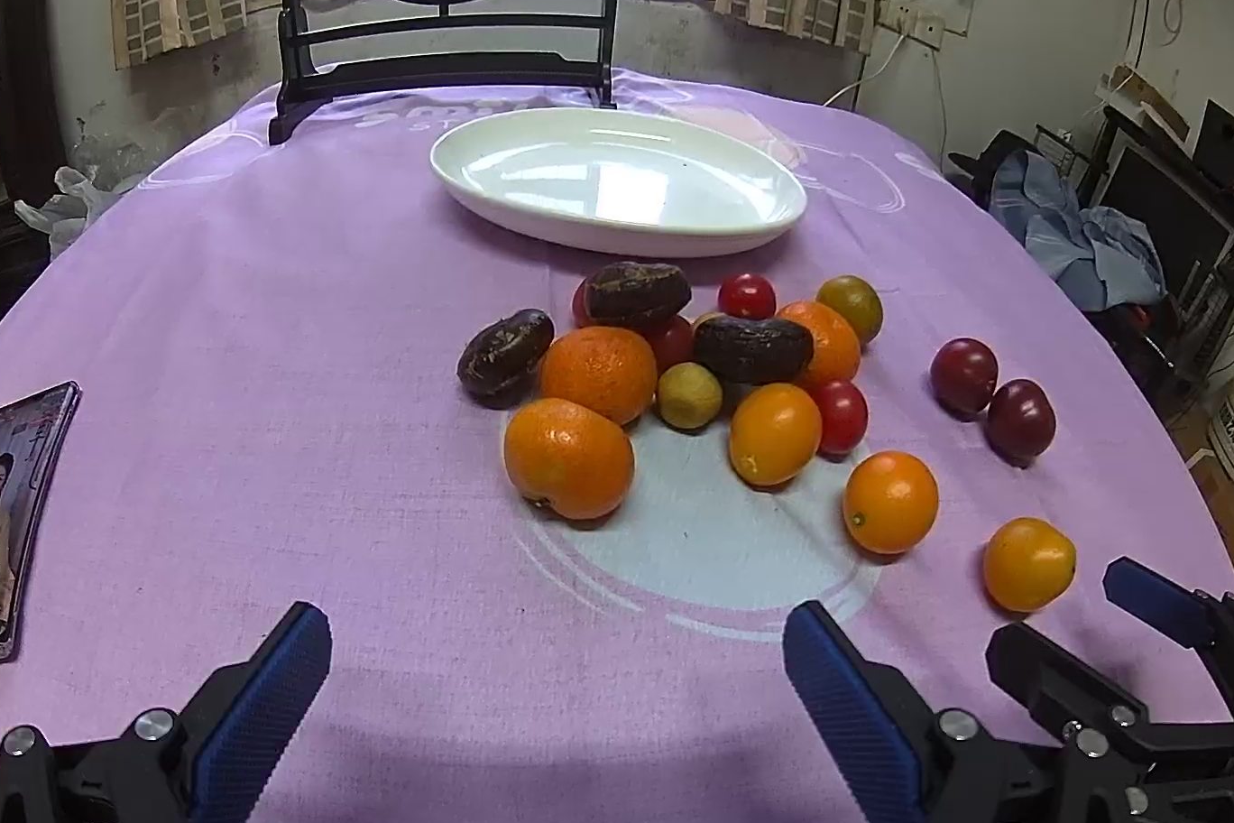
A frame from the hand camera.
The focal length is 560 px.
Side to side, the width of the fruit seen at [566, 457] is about 0.042 meters.
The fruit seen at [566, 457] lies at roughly 0.167 meters from the camera.
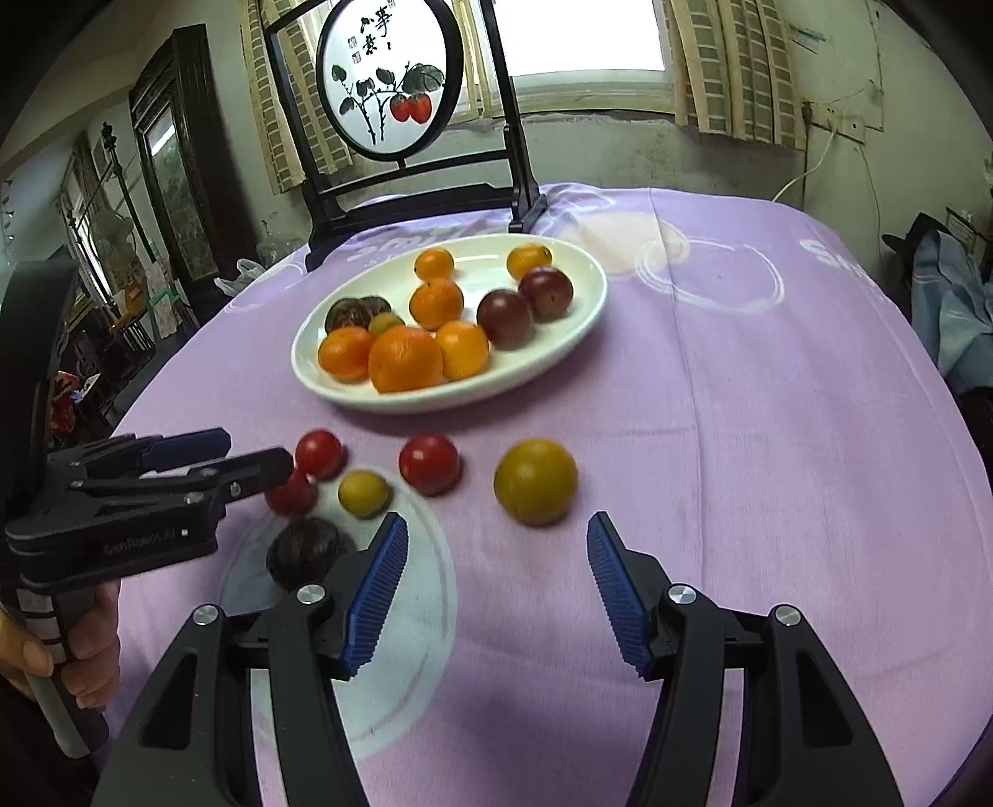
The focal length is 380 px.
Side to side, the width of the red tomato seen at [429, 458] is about 0.032 meters.
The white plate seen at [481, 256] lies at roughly 0.366 meters from the camera.
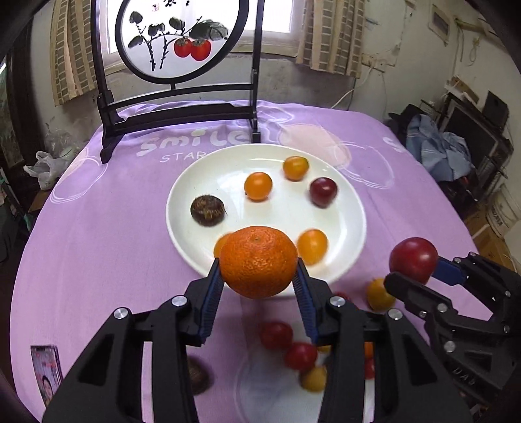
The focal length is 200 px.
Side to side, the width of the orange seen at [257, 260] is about 0.041 meters.
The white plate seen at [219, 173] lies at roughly 0.305 meters from the camera.
